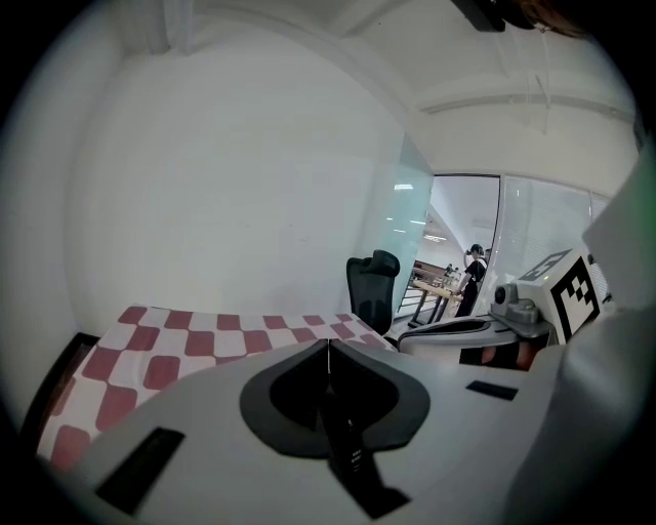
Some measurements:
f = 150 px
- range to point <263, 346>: 1.1 feet
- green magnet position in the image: not visible
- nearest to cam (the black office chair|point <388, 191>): the black office chair
